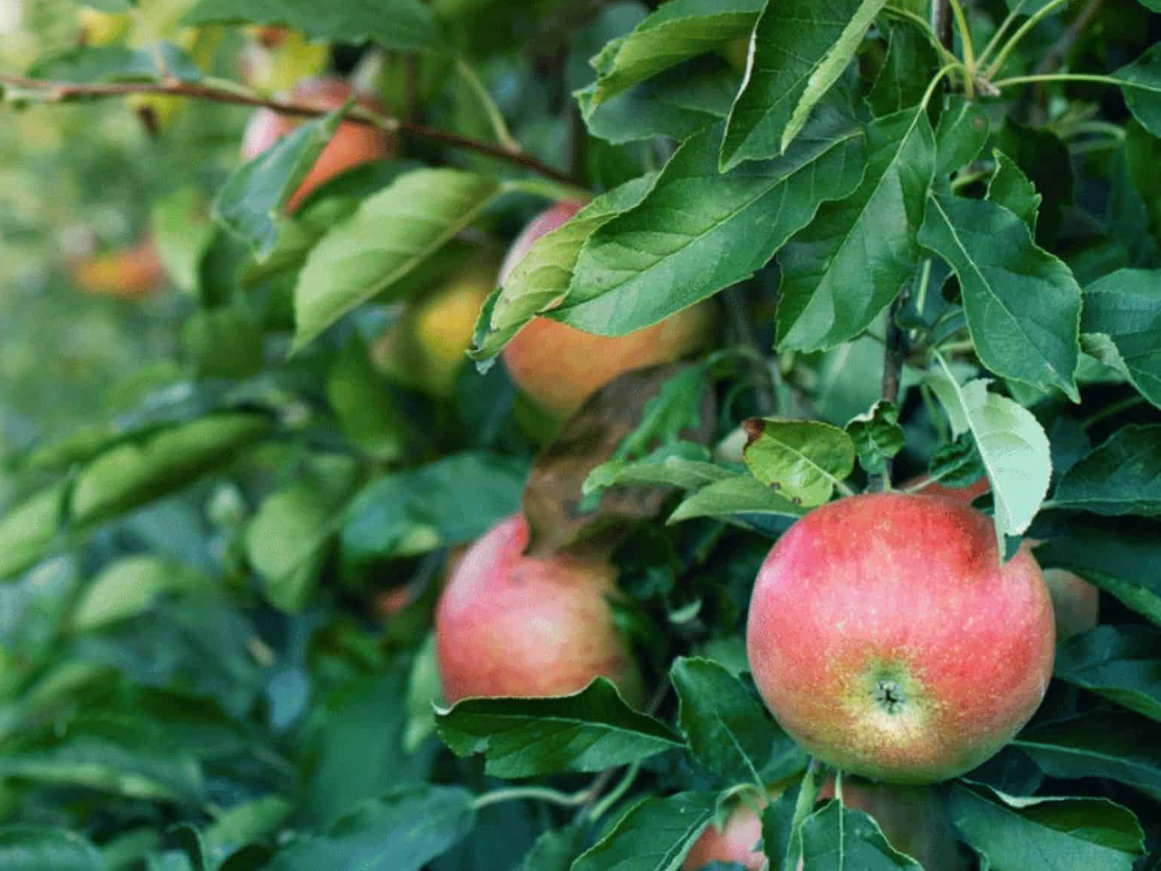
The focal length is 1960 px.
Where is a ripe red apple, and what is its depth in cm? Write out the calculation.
Pixel: (899, 636)
Edge pixels: (757, 588), (1045, 686)
Size in pixels = √((1045 - 757)² + (686 - 588)²) = 304 px
Physical size ≈ 7.9 cm
Distance from the camera = focal length × physical size / size in pixels = 1960 × 7.9 / 304 = 50.9 cm
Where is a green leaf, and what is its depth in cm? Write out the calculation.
Pixel: (706, 230)
Edge pixels: (550, 315), (858, 138)
Size in pixels = √((858 - 550)² + (315 - 138)²) = 355 px
Physical size ≈ 9.2 cm
Distance from the camera = focal length × physical size / size in pixels = 1960 × 9.2 / 355 = 50.8 cm
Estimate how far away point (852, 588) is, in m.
0.506
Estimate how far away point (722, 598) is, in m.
0.622
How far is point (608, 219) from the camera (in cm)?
50.7
